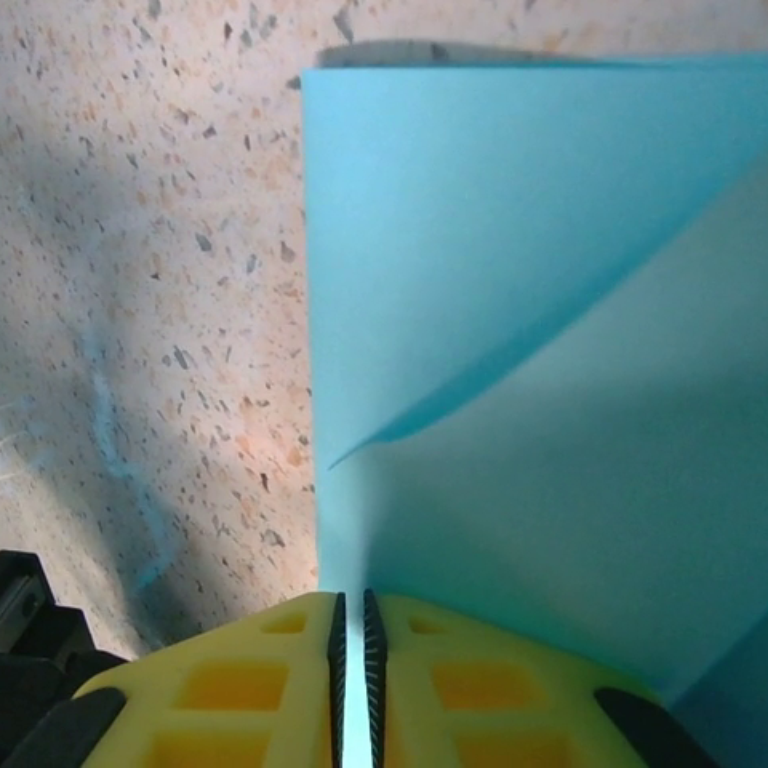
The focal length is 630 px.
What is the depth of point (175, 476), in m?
0.140
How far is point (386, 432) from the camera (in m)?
0.081
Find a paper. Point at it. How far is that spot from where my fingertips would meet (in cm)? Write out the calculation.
Where the fingertips would meet: pixel (355, 623), depth: about 9.3 cm
Paper: pixel (584, 271), depth: about 5.6 cm
Forward = object depth - fingertip depth = 5.6 - 9.3 = -3.7 cm
Right of the fingertips: about 2.0 cm
Down from the fingertips: about -4.5 cm
Straight-line distance = sqrt(forward^2 + right^2 + down^2) = sqrt((-3.7)^2 + 2.0^2 + (-4.5)^2) = 6.2 cm
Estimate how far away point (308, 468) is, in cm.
10.1
